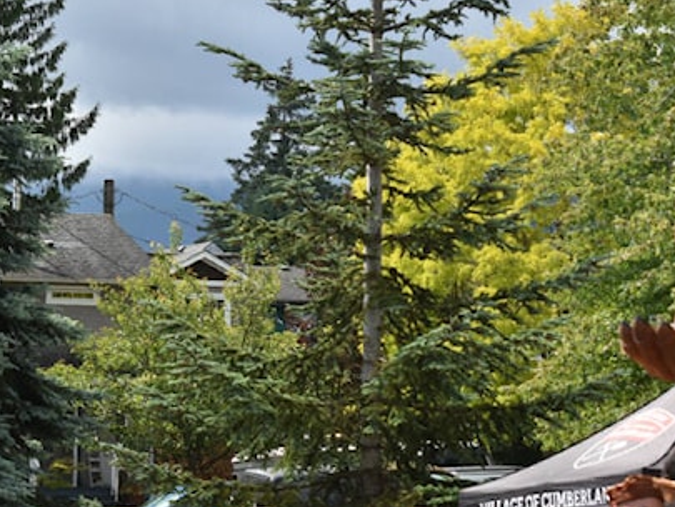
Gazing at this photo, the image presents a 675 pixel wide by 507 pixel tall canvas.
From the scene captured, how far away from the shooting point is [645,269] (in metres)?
22.9

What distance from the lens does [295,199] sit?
18371mm

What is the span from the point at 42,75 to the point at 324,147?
23.7 m

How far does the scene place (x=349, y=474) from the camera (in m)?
18.3

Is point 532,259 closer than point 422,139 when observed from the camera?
No

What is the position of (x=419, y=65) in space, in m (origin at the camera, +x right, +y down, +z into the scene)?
(0.71, -1.62, 18.18)

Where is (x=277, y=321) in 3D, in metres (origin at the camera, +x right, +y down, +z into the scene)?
(-1.28, 1.44, 44.76)

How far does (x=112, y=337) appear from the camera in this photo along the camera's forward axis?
130 feet

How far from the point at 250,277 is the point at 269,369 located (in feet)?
66.0

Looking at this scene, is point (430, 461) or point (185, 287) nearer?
point (430, 461)

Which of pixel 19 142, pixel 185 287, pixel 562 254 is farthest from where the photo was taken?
pixel 185 287

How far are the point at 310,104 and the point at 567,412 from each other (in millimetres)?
3572

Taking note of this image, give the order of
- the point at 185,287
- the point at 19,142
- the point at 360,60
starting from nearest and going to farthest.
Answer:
the point at 360,60 → the point at 19,142 → the point at 185,287

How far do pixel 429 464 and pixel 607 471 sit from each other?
6.04m

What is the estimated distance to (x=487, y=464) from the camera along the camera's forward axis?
23.7 metres

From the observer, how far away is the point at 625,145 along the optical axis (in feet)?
75.6

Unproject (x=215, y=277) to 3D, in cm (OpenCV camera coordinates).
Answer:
(-323, 64, 5581)

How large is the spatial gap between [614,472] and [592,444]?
2.71 ft

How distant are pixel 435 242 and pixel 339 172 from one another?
1.07m

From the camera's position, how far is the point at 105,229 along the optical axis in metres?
62.3

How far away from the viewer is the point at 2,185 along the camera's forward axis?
72.1 feet

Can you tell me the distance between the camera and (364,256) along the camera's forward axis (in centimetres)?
1838

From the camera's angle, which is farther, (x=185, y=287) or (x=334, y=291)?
(x=185, y=287)
